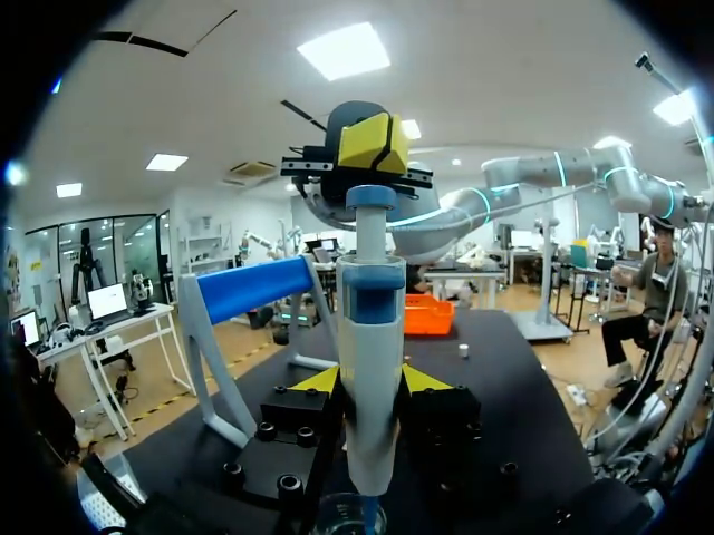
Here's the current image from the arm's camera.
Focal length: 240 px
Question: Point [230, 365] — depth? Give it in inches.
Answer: roughly 76.5 in

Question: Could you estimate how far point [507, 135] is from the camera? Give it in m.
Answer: roughly 2.712 m

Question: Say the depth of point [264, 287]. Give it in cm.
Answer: roughly 36.2 cm

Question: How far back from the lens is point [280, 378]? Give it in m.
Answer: roughly 0.486 m

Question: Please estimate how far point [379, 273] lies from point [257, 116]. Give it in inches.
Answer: roughly 116.4 in

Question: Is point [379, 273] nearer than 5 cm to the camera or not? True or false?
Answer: false

